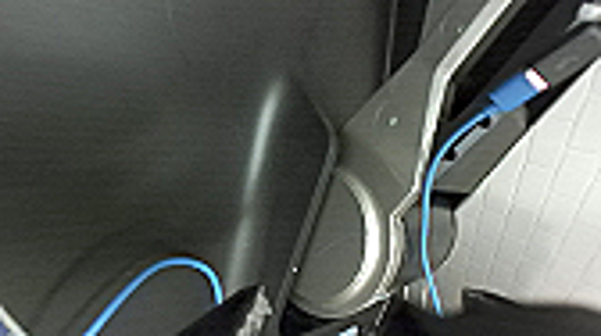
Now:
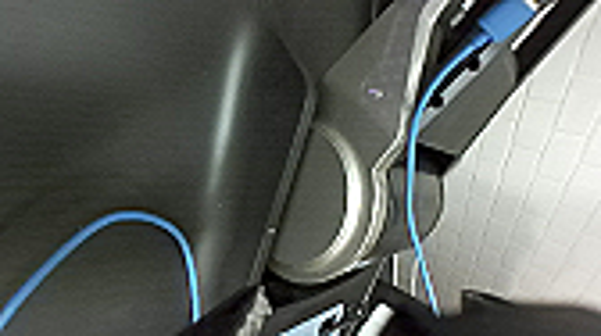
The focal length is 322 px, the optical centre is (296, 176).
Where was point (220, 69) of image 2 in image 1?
[250, 122]
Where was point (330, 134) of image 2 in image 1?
[351, 180]
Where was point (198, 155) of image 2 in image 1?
[229, 200]
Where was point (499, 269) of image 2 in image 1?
[513, 283]
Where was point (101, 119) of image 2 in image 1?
[150, 178]
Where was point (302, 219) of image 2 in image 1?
[323, 258]
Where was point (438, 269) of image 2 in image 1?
[450, 282]
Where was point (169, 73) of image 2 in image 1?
[207, 131]
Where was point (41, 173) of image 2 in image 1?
[100, 228]
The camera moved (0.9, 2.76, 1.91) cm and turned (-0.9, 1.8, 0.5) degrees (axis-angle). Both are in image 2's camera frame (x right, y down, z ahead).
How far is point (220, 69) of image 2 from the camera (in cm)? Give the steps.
In image 1: (250, 122)
Lens distortion: small
Without the rotation = (250, 122) rotated by (0.9, -1.8, -0.5) degrees = (239, 117)
Parallax in y = 117 - 69 = 48 px
Pixels from centre = 117 - 176 = -59 px
Depth = (focal length · move down - pixels from centre · move ahead) / parallax = (322 · 2.76 - (-59) · 1.91) / 48 = (888.72 - (-112.69)) / 48 = 1001.41 / 48 = 20.9 cm
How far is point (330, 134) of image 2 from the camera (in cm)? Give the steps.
In image 1: (351, 180)
Lens distortion: small
Without the rotation = (351, 180) rotated by (0.9, -1.8, -0.5) degrees = (341, 175)
Parallax in y = 175 - 134 = 41 px
Pixels from centre = 175 - 176 = -1 px
Depth = (focal length · move down - pixels from centre · move ahead) / parallax = (322 · 2.76 - (-1) · 1.91) / 41 = (888.72 - (-1.91)) / 41 = 890.63 / 41 = 21.7 cm
